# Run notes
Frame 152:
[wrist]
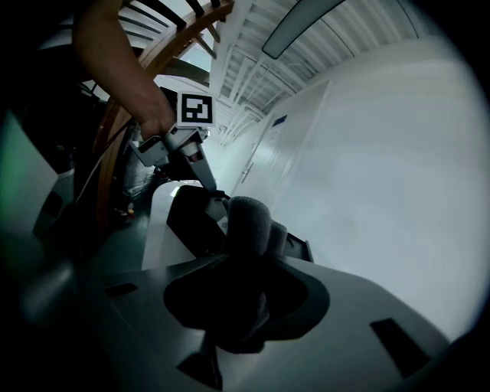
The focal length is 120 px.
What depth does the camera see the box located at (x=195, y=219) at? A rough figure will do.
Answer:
17 centimetres.
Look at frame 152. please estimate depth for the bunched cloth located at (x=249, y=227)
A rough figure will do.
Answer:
9 centimetres.
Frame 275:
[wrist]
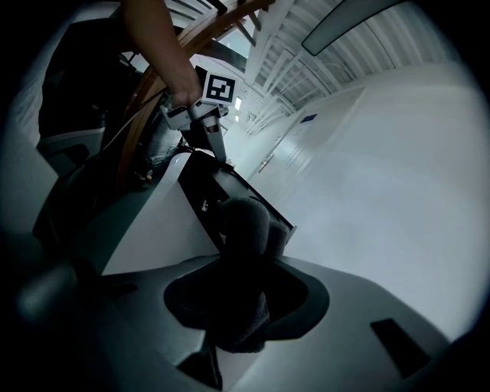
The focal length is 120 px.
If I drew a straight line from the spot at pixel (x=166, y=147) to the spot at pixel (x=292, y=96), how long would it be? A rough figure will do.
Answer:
253 centimetres.
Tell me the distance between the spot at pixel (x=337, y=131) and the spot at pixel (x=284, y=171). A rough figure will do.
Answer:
57 centimetres.
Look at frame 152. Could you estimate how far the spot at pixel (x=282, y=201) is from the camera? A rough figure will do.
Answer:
77 centimetres.
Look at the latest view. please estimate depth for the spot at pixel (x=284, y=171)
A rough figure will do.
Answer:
105 centimetres.
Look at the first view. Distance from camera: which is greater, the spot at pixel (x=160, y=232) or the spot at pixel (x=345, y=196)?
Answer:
The spot at pixel (x=345, y=196).
